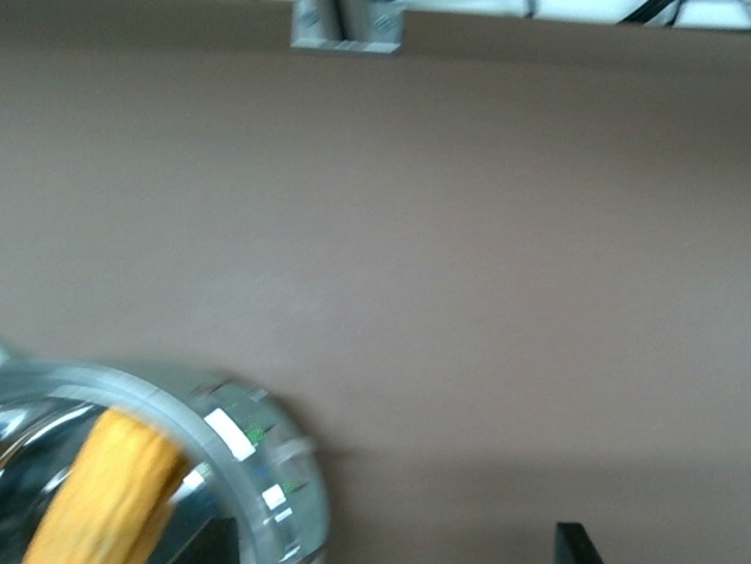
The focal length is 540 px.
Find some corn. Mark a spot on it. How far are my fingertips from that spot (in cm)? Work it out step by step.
Where the fingertips would meet: at (401, 535), depth ≈ 16.4 cm
Corn: at (90, 510), depth ≈ 30.4 cm
Forward = object depth - fingertip depth = 30.4 - 16.4 = 14.0 cm
Right of the fingertips ≈ -18.6 cm
Down from the fingertips ≈ 3.8 cm
Distance = √(forward² + right² + down²) = √(14.0² + (-18.6)² + 3.8²) = 23.6 cm
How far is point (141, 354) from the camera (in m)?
0.404
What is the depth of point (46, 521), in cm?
30.2
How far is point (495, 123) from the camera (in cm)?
42.8
